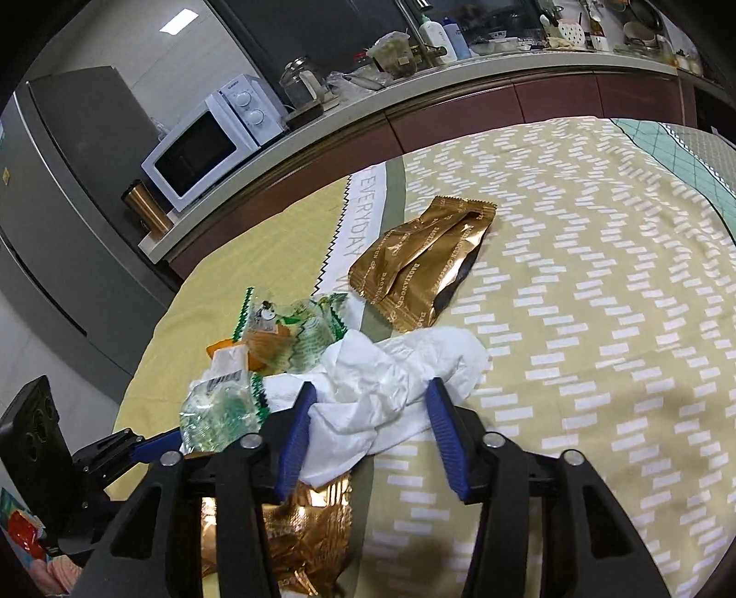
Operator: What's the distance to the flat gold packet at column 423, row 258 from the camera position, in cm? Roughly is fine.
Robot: The camera is 17 centimetres from the flat gold packet at column 423, row 258.
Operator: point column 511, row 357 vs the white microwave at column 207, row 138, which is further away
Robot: Farther: the white microwave at column 207, row 138
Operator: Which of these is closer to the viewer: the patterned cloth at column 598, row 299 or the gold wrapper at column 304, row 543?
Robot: The gold wrapper sits closer.
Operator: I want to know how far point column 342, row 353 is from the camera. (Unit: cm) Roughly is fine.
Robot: About 13 centimetres.
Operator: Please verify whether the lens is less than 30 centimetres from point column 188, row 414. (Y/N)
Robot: Y
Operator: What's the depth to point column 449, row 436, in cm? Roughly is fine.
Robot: The depth is 9 centimetres.
